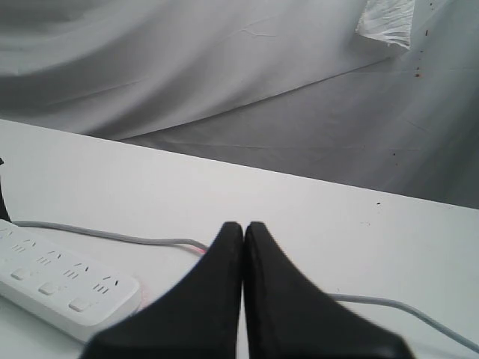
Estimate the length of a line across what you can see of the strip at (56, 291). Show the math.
Physical size ~ 7.5 cm
Opposite edges: (44, 319), (74, 253)
Size in pixels = sqrt((74 - 44)**2 + (319 - 253)**2) = 72 px
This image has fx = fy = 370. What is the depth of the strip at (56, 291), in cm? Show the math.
Depth = focal length * physical size / size in pixels = 370 * 7.5 / 72 = 38.5 cm
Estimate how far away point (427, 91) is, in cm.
108.2
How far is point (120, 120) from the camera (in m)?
1.338
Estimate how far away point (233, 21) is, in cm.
111.0
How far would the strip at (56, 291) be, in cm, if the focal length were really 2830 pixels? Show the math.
Depth = focal length * physical size / size in pixels = 2830 * 7.5 / 72 = 294.8 cm
